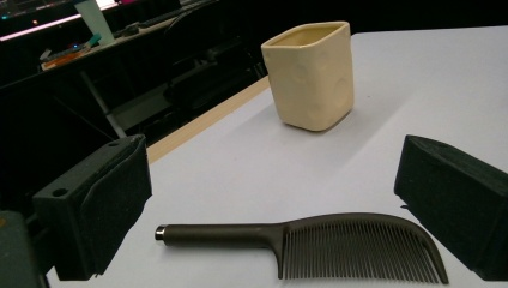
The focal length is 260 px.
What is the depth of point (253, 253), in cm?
21.1
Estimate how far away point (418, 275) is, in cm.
16.5
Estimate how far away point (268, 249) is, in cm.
21.1
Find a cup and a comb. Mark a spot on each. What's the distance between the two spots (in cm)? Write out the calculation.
Cup: at (312, 75), depth ≈ 27.5 cm
Comb: at (312, 246), depth ≈ 19.5 cm
Difference in the image plane ≈ 15.1 cm
Depth difference = 27.5 - 19.5 = 8.0 cm
Total distance = sqrt(difference in the image plane^2 + depth difference^2) = sqrt(15.1^2 + 8.0^2) = 17.1 cm
